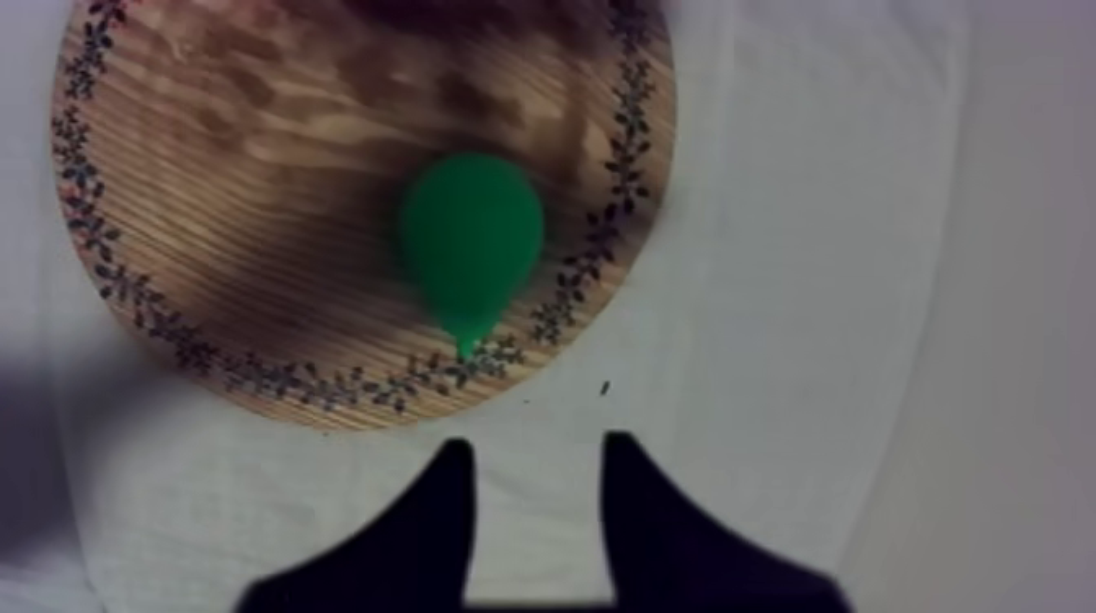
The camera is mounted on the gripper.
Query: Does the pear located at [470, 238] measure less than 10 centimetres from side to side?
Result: yep
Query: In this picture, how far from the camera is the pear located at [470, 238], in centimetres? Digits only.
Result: 24.4
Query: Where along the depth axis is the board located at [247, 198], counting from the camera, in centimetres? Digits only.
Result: 25.7
